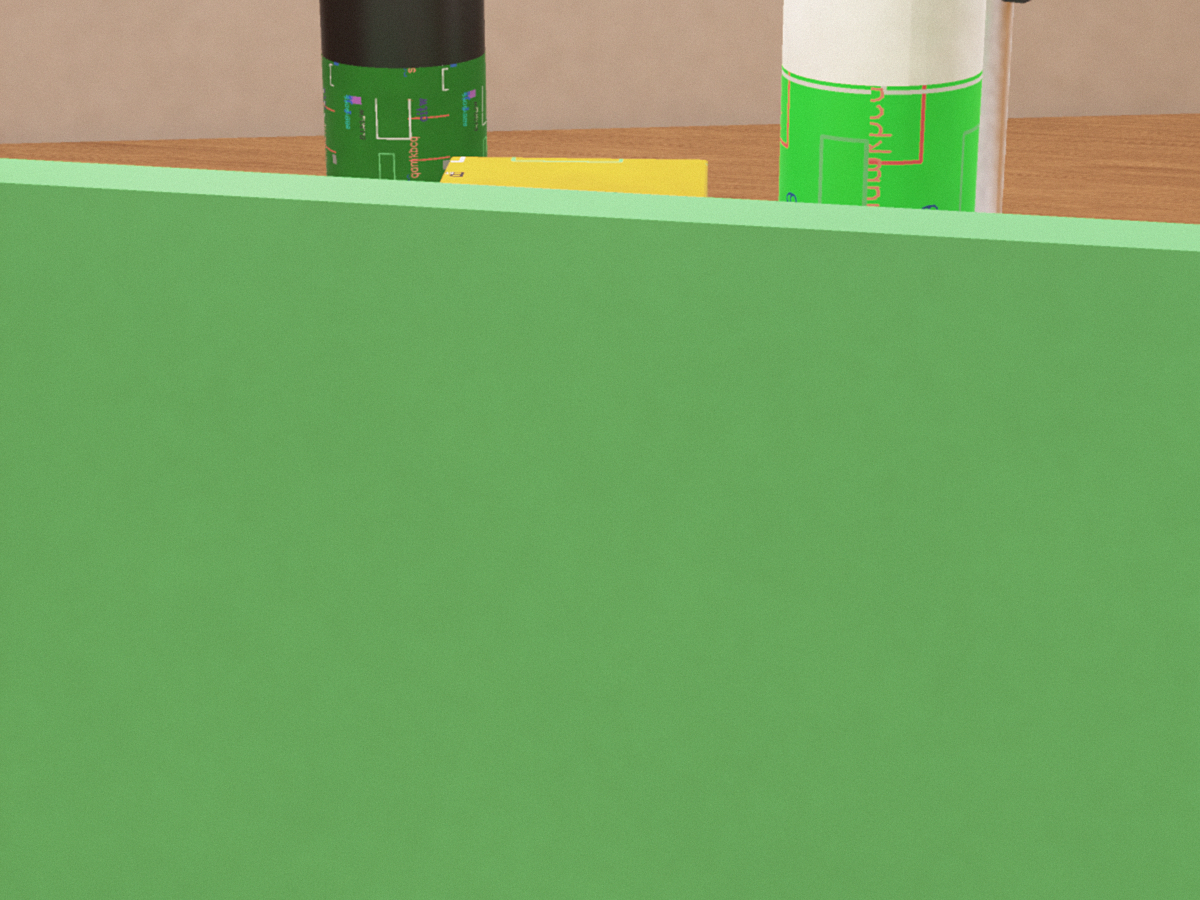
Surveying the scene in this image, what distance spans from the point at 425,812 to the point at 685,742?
0.06 metres

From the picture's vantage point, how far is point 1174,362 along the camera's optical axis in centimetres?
47.1

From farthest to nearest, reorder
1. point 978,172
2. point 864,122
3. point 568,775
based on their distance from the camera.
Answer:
point 978,172
point 864,122
point 568,775

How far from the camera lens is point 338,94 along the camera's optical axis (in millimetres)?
1106

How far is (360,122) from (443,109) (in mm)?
38

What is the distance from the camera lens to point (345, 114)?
3.628ft

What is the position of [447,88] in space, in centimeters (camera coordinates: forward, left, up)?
(109.9, 6.9, 16.4)

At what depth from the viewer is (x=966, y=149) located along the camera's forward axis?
3.463 feet

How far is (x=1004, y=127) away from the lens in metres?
1.24

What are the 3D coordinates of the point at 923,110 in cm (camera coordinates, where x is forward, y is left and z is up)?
(103.4, -13.8, 14.5)

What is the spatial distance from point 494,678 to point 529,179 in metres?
0.38

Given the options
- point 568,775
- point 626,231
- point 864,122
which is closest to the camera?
point 626,231

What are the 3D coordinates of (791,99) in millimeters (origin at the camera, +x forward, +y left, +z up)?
(1058, -84, 153)

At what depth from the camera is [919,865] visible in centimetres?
52.1

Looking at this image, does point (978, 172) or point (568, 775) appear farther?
point (978, 172)

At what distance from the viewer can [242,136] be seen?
175.52 inches

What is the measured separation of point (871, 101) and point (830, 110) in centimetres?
1.9

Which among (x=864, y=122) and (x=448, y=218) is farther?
(x=864, y=122)

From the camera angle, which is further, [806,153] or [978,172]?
[978,172]

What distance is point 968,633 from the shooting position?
19.69 inches

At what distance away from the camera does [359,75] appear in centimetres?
109.4

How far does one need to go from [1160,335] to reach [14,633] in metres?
0.26

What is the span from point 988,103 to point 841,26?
21.7 cm
